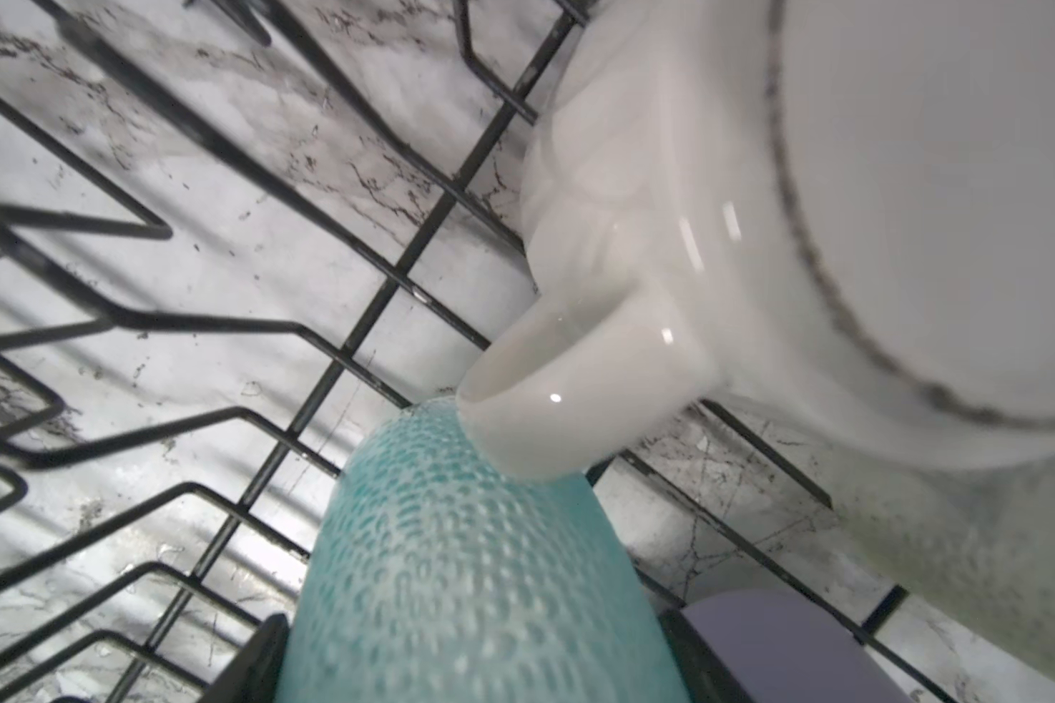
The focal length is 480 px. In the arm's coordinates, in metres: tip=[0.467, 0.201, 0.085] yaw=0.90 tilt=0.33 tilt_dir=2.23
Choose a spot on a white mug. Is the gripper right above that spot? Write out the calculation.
White mug: pixel (978, 90)
Spot straight below the gripper: (447, 495)
Error right in the image ≈ 0.043 m
Error up in the image ≈ 0.080 m
Image right, in the arm's axes = (cos(yaw), sin(yaw)) = (cos(0.90), sin(0.90)) = (0.622, 0.783)
Image up, in the arm's axes = (-sin(yaw), cos(yaw)) = (-0.783, 0.622)
Move = error right · image right + error up · image up = 0.043 · (0.622, 0.783) + 0.080 · (-0.783, 0.622) = (-0.036, 0.083) m
Target = tip + move = (0.467, 0.201) + (-0.036, 0.083) = (0.431, 0.284) m
Distance to move = √((-0.036)² + 0.083²) = 0.090 m
Lined up (within 0.02 m)? 0.090 ≥ 0.02, so no
